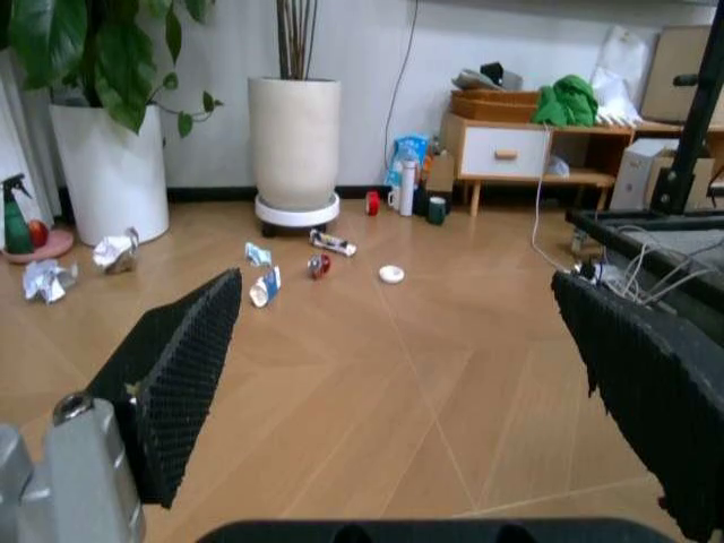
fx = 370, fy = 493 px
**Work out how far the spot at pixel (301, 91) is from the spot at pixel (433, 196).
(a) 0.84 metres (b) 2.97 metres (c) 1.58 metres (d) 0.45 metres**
a

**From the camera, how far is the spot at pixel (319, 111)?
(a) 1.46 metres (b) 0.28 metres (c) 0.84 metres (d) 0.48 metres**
a

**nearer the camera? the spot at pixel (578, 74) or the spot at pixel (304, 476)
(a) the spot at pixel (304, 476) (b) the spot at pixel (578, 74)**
a

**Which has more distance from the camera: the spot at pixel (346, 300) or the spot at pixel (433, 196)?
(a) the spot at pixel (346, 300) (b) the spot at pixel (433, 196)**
b

